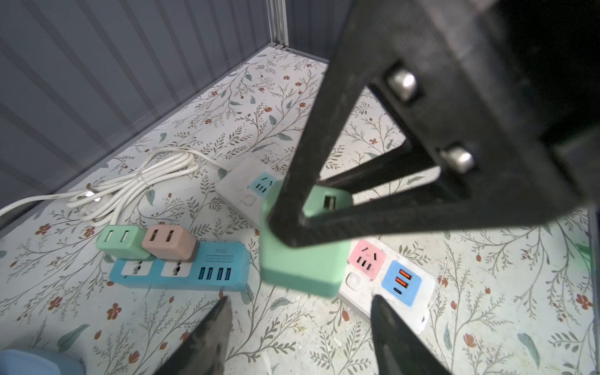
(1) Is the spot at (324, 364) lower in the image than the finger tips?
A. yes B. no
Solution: A. yes
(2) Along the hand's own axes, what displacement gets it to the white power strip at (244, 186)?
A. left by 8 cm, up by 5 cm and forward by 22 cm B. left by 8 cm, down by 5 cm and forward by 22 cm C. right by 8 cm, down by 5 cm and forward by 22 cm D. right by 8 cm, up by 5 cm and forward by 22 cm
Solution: B. left by 8 cm, down by 5 cm and forward by 22 cm
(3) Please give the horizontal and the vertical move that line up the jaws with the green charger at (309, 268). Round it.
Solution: Right by 0 cm and up by 2 cm.
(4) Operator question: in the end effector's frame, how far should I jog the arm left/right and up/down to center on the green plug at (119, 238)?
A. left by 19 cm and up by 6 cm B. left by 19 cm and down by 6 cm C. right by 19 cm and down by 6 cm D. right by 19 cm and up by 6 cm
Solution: B. left by 19 cm and down by 6 cm
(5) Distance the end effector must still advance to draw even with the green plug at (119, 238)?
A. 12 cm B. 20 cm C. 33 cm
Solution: A. 12 cm
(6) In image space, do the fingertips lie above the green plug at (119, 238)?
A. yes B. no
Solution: B. no
